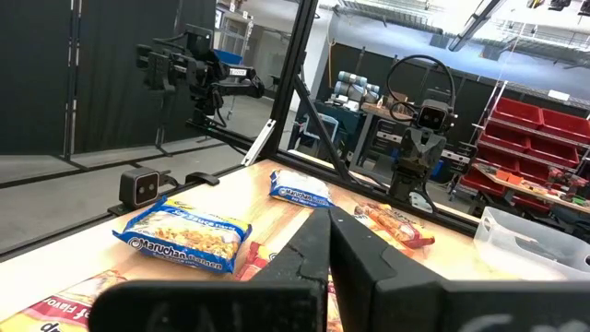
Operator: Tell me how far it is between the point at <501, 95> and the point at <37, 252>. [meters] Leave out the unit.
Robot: 4.472
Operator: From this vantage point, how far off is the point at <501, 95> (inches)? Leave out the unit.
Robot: 144.0
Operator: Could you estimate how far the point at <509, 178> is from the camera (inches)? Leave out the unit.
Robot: 106.0
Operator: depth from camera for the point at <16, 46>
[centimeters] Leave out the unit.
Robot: 177.4
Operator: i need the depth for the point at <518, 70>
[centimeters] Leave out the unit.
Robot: 415.9
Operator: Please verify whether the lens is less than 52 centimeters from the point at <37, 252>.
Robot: Yes.
